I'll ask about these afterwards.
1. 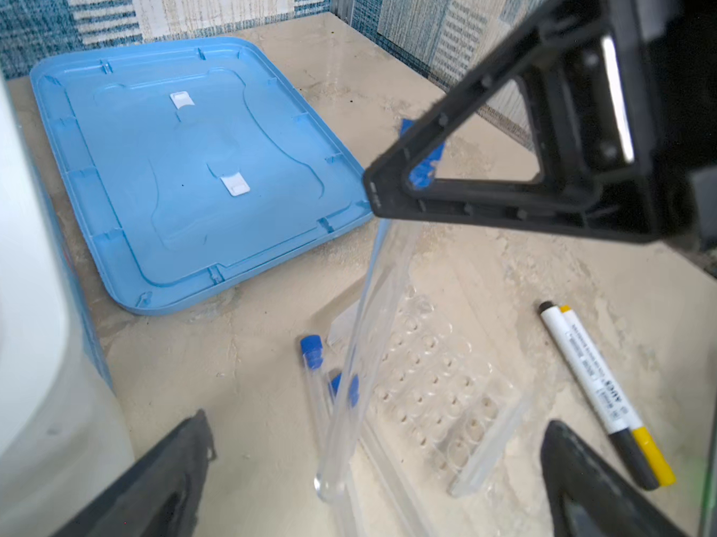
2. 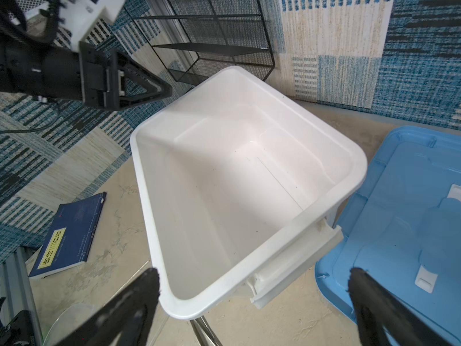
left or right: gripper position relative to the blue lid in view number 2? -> Left.
